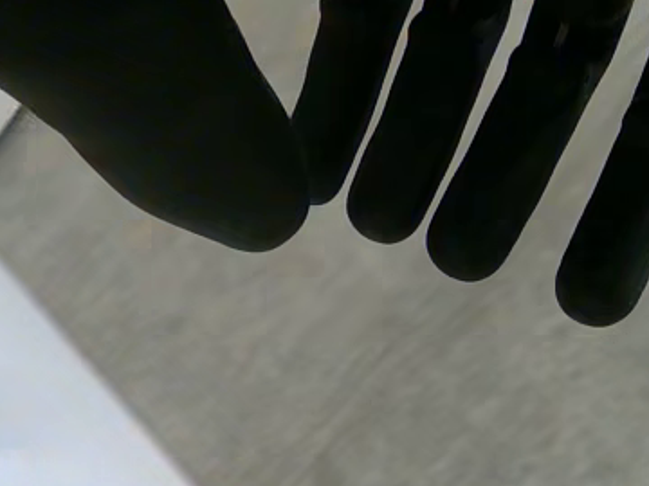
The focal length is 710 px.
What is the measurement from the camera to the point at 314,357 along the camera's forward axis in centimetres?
69.3

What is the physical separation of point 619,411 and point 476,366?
12.7 cm

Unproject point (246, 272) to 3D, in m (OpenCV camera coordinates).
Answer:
(-0.080, 0.032, 0.743)

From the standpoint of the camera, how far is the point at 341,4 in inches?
5.51

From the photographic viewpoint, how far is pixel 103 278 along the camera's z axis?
81.8 centimetres

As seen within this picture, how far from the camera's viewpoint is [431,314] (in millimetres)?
655

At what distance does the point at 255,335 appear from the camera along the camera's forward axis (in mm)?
724

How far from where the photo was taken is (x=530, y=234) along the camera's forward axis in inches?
24.99

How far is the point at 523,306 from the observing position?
62.2 centimetres

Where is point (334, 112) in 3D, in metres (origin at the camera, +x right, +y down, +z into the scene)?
(0.002, -0.026, 0.145)

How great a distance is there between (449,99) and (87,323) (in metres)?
0.746

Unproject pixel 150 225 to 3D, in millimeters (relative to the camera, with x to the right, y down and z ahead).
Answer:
(-191, -18, 807)

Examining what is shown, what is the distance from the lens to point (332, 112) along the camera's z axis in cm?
14.5

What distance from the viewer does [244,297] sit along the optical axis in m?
0.738

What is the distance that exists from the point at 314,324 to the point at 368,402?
0.095 meters

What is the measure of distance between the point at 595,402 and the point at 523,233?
16.3 cm

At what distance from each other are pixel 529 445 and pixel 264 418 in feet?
0.852

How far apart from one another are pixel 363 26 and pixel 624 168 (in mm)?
56
